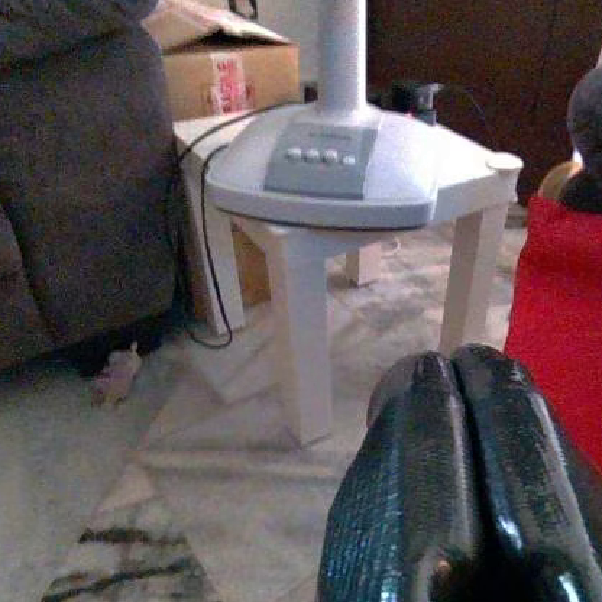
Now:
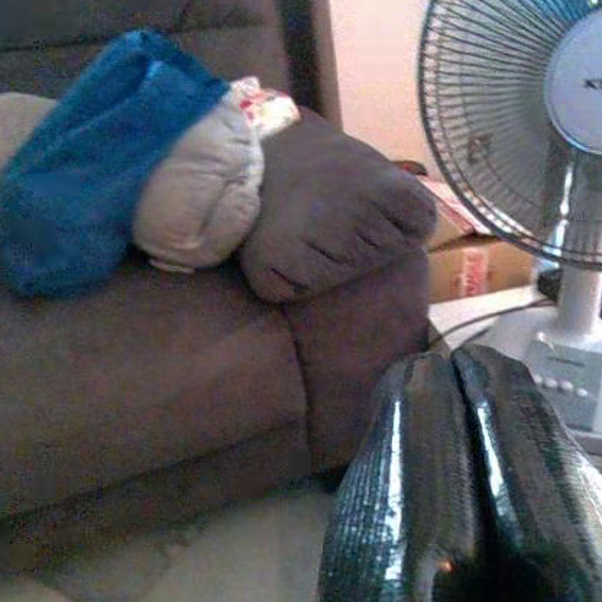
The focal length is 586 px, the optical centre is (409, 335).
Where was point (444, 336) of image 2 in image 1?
[193, 147]
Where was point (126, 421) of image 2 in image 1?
out of view
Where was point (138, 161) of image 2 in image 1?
out of view
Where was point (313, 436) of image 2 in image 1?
[41, 294]
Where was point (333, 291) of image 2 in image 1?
[20, 77]
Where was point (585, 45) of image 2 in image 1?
out of view
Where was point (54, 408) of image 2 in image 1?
out of view
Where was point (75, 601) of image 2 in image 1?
out of view
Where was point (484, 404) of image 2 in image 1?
on the gripper
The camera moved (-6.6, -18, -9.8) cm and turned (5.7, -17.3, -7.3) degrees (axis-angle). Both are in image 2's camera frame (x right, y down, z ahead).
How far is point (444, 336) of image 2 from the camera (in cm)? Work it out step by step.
Same point in image 1: (193, 147)
Lens distortion: small
Corrected for the turn = (193, 147) rotated by (-5.7, 17.3, 7.3) degrees = (401, 205)
Parallax in y = 205 - 336 = -131 px
Pixels from centre = 205 - 335 = -130 px
Depth = (focal length × move down - pixels from centre × move ahead) / parallax = (586 × (-18) - (-130) × (-9.8)) / (-131) = (-10548 - 1274) / (-131) = -11822 / (-131) = 90.2 cm
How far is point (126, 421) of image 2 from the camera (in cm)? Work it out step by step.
Same point in image 1: out of view, so can't triangulate
Estimated depth ≈ 75.9 cm
